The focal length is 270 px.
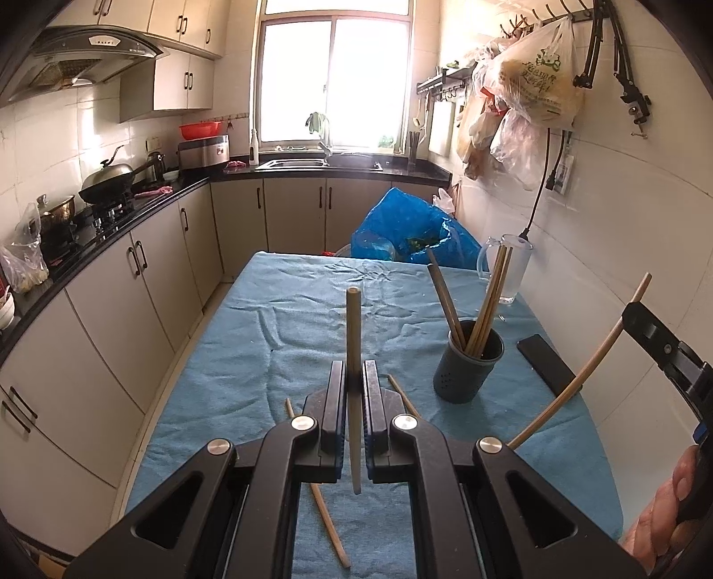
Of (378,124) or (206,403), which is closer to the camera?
(206,403)

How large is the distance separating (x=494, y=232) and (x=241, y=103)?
6.354 ft

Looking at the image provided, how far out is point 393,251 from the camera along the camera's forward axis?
92.6cm

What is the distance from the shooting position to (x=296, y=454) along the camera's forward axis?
6.9cm

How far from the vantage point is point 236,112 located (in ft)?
5.195

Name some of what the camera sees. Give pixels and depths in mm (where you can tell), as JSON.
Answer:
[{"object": "black phone", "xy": [548, 361], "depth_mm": 426}, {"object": "blue plastic bag", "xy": [401, 232], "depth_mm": 936}, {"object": "glass mug", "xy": [513, 272]}, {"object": "wooden chopstick", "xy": [353, 330], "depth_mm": 105}, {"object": "dark grey utensil holder", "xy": [468, 361], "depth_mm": 317}, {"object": "blue tablecloth", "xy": [290, 330], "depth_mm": 472}]

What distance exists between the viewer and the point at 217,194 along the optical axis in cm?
145.3

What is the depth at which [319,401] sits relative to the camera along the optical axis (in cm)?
9.5

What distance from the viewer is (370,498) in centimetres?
25.1

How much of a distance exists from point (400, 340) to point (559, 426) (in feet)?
1.080

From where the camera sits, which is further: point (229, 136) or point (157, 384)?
point (229, 136)

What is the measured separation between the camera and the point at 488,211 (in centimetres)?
99.9

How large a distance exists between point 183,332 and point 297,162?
1275 mm

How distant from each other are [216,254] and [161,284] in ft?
2.080

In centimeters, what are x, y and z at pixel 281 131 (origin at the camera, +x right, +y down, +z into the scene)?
(-56.8, -130.5, 180.7)

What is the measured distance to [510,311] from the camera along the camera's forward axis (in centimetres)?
56.6

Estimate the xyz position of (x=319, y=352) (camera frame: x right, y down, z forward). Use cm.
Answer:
(-5.5, 8.9, 43.7)
